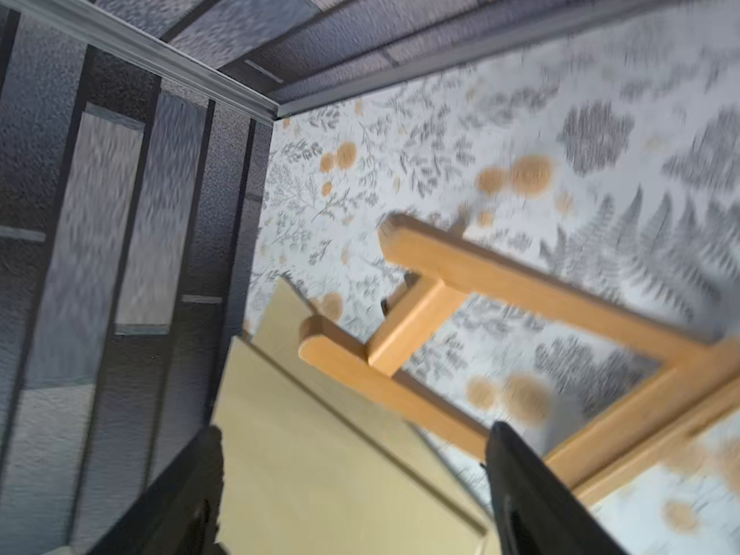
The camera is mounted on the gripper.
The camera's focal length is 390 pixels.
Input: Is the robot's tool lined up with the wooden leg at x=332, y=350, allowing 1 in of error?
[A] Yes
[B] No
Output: [B]
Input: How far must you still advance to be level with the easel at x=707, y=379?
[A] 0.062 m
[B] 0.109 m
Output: [B]
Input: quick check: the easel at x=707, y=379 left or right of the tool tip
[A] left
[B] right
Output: [B]
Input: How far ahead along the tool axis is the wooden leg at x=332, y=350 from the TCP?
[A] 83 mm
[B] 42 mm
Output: [A]
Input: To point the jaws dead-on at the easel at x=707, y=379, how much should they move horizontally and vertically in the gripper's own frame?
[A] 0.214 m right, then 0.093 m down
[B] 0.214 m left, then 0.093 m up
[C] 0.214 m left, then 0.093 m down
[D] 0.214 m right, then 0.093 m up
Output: [A]
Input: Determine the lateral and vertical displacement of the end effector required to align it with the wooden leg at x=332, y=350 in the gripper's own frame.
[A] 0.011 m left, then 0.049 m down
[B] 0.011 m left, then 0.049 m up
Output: [A]
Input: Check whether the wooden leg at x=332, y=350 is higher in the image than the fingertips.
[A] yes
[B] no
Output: [A]
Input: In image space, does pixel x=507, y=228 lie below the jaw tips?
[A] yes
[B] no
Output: [B]
